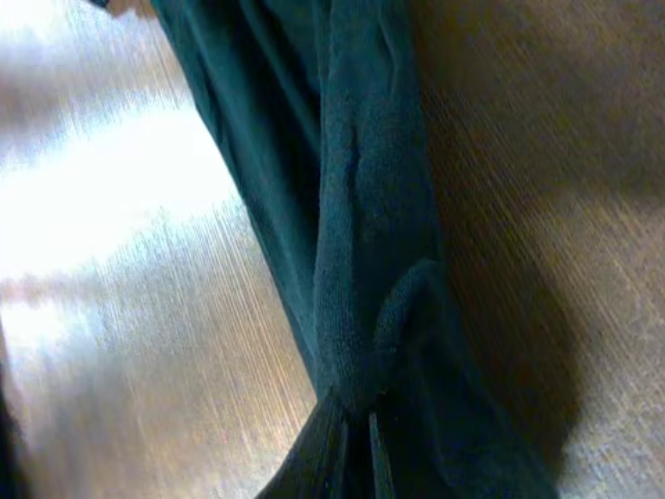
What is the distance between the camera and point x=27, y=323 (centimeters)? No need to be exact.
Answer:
35 centimeters.
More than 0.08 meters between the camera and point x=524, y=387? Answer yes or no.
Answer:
Yes.
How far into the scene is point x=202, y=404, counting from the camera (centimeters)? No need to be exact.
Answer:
26 centimeters.
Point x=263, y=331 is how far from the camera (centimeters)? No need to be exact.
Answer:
24 centimeters.
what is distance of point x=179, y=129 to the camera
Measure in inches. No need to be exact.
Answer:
12 inches.
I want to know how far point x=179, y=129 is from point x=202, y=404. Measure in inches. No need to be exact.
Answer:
7 inches.
